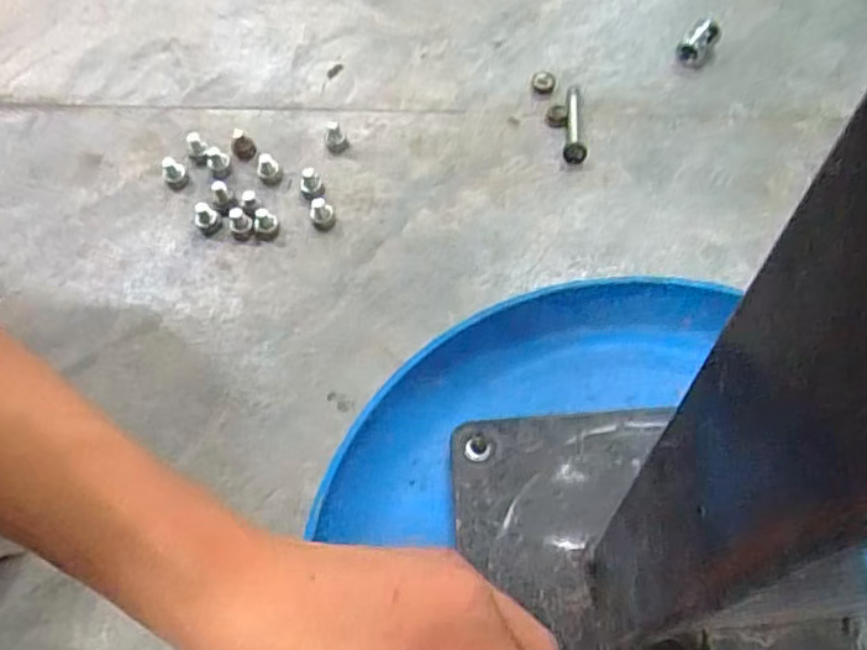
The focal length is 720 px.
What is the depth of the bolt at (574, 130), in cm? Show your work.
Edges: (575, 85), (575, 165)
True span ≈ 4.9 cm
Apparent span = 165 - 85 = 80 px
Depth = focal length · true span / apparent span = 720 · 4.9 / 80 = 44.1 cm
